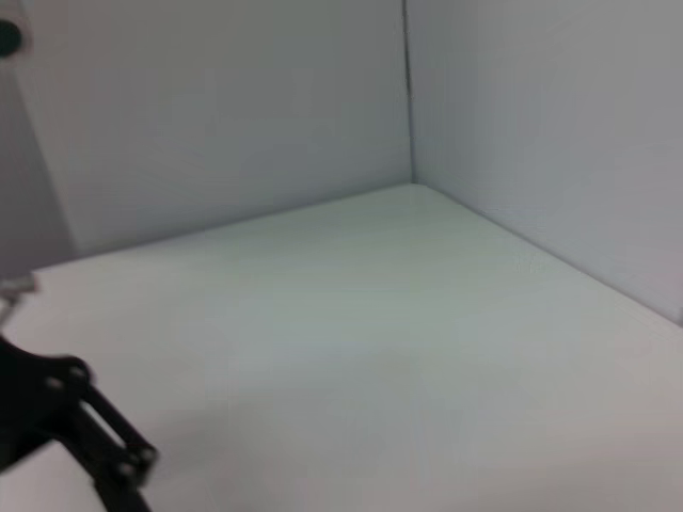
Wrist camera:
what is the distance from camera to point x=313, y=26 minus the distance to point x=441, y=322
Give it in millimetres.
197 mm

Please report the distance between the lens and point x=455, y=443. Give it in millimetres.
374 mm

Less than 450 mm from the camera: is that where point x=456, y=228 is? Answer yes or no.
no

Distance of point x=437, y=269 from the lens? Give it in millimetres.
570 mm

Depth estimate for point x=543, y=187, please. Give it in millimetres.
564 mm

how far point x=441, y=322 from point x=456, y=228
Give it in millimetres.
178 mm

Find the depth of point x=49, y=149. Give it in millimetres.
633 mm

